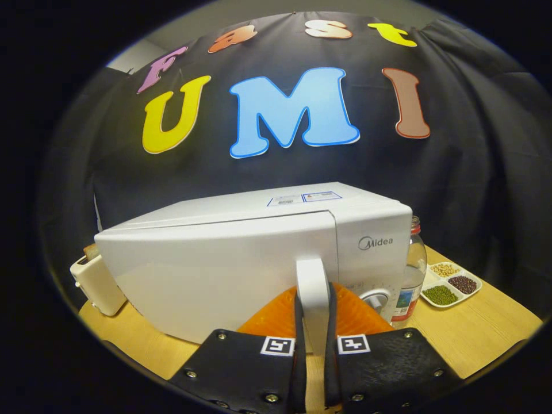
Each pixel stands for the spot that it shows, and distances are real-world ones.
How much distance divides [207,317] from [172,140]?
1.903 ft

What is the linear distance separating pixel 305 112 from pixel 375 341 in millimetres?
518

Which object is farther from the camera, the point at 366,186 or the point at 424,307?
the point at 366,186

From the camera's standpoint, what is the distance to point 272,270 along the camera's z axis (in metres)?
0.137

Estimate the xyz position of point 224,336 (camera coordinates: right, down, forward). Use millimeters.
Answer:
(-29, 68, 66)

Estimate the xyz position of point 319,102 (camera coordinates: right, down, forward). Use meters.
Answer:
(0.098, -0.323, 0.420)

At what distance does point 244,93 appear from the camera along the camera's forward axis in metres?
0.453

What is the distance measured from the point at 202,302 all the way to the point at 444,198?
678mm

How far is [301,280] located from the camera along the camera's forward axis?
115mm

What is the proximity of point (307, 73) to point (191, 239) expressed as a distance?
559 mm

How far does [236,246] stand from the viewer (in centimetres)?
13.6

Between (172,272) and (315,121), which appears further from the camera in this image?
(315,121)

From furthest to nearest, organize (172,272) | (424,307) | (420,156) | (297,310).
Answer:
(420,156) > (424,307) > (172,272) > (297,310)

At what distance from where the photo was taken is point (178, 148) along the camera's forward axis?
51.5 centimetres

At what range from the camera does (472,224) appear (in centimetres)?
38.1

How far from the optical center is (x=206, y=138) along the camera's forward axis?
49.6 centimetres

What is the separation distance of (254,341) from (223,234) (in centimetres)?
9.0

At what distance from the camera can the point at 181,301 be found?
0.520 feet

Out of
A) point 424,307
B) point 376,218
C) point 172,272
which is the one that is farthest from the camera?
point 424,307

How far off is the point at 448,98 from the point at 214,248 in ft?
2.590

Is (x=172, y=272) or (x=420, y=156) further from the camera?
(x=420, y=156)

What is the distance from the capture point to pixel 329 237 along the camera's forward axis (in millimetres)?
130

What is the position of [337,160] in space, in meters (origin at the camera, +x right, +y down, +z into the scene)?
(0.151, -0.139, 0.448)
